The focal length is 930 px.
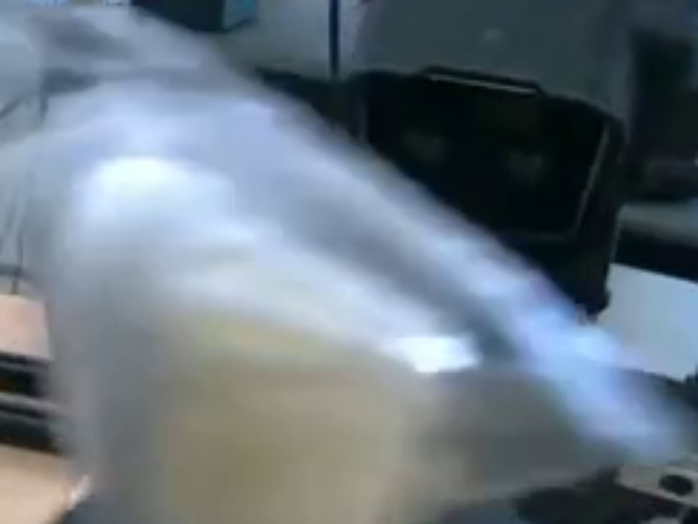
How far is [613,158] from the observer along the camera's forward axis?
0.562 feet

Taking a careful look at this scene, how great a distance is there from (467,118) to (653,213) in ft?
2.43

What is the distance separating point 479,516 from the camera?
8.5 centimetres

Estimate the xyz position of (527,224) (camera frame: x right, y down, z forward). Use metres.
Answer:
(0.033, -0.007, 0.189)

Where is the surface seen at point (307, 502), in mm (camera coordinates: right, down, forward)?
(-4, 21, 81)

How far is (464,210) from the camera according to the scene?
0.19 meters

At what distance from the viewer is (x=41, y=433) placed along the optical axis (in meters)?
0.54

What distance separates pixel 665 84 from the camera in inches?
6.85

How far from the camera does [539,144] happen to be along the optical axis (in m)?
0.17

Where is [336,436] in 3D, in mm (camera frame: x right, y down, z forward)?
(-1, 15, 83)

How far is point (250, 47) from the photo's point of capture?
0.94 metres

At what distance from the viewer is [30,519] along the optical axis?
49.0 centimetres

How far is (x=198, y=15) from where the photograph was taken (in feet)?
3.15
